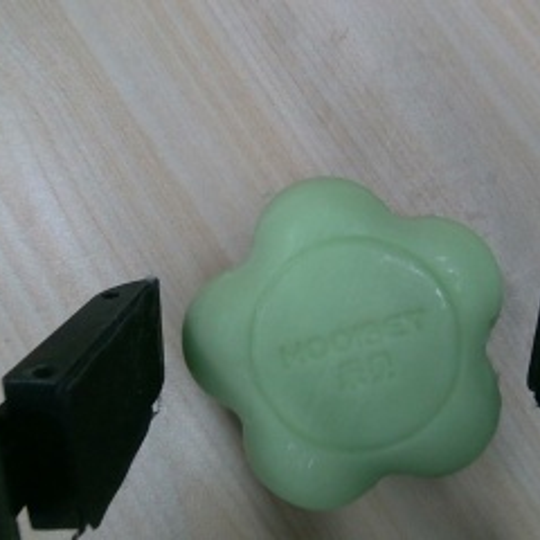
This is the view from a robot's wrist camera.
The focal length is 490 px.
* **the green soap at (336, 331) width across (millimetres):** 57
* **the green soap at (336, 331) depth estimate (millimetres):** 89
